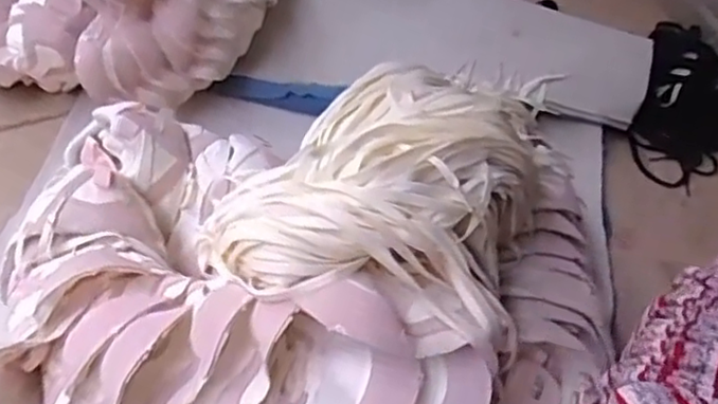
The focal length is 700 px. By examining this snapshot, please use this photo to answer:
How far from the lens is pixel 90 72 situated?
919mm

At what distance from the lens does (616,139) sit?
97.4 cm

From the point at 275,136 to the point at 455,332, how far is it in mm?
617

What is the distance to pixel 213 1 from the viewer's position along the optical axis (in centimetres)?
96.3

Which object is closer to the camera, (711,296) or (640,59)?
(711,296)

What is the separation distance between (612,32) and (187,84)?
0.613m

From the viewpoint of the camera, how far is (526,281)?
68.6 centimetres

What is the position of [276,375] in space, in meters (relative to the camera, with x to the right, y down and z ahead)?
(-0.064, 0.136, 0.548)

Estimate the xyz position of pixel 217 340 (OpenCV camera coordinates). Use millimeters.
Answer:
(-103, 100, 509)

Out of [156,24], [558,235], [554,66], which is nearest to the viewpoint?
[558,235]

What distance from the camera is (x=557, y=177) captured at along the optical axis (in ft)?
2.543

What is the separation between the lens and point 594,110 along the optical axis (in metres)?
0.954

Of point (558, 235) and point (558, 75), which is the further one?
point (558, 75)

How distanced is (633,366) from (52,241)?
22.63 inches

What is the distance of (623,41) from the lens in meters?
1.001

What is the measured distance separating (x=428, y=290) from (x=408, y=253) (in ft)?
0.126

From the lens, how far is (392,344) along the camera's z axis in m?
0.484

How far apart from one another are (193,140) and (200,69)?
0.191m

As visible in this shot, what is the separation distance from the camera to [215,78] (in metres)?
1.008

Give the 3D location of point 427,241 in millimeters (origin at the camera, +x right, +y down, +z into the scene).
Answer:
(50, 29, 511)

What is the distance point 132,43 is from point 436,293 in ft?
1.932

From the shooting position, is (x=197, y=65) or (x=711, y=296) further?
(x=197, y=65)

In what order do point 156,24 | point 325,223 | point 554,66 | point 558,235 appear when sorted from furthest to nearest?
1. point 554,66
2. point 156,24
3. point 558,235
4. point 325,223
